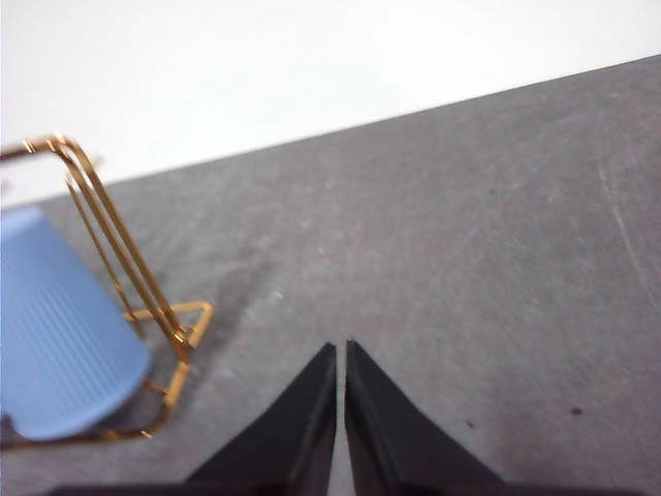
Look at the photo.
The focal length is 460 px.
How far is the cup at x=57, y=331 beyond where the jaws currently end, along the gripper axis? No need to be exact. Roughly 4 inches ahead of the tips.
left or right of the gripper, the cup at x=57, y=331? Left, that's it.
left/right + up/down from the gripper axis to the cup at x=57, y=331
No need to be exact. Go 6 inches left and 2 inches down.
